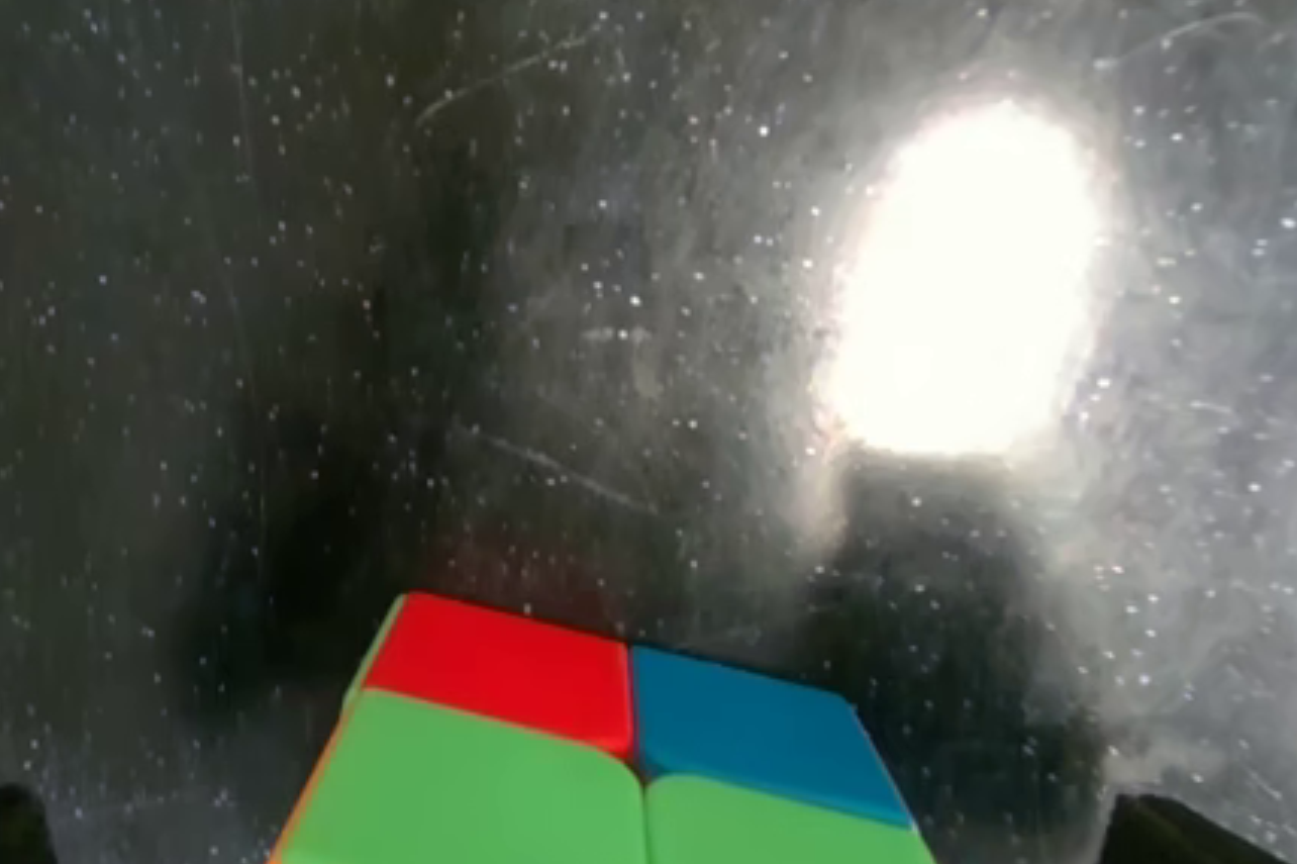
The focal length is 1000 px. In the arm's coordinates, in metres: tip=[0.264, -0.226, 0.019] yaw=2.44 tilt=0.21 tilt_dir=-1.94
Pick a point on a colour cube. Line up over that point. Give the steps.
Colour cube: at (601, 862)
Going straight down, the gripper lands at: (533, 733)
Offset right in the picture ≈ 0.008 m
Offset up in the picture ≈ 0.014 m, after correcting for the viewing angle (in raw pixels, the point is below the landing spot)
Picture right, in the arm's axes = (cos(yaw), sin(yaw)) = (cos(2.44), sin(2.44)) = (-0.764, 0.645)
Picture up, in the arm's axes = (-sin(yaw), cos(yaw)) = (-0.645, -0.764)
Move = offset right × picture right + offset up × picture up = 0.008 × (-0.764, 0.645) + 0.014 × (-0.645, -0.764) = (-0.015, -0.006) m
Goal = tip + move = (0.264, -0.226) + (-0.015, -0.006) = (0.249, -0.232) m
Length of the move = √((-0.015)² + (-0.006)²) = 0.016 m
Lined up already (within 0.02 m)? 0.016 < 0.02, so yes
